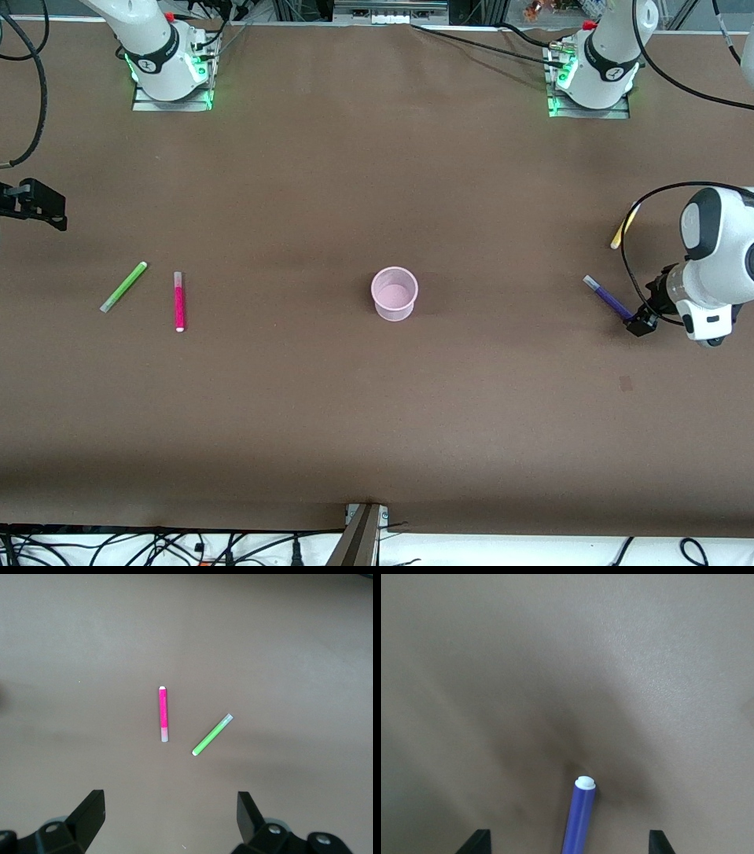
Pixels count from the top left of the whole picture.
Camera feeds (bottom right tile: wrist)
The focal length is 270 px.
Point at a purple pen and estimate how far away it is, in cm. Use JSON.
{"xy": [575, 839], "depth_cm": 19.8}
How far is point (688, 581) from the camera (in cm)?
16.6
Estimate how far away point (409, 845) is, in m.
0.222
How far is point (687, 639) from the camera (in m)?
0.173
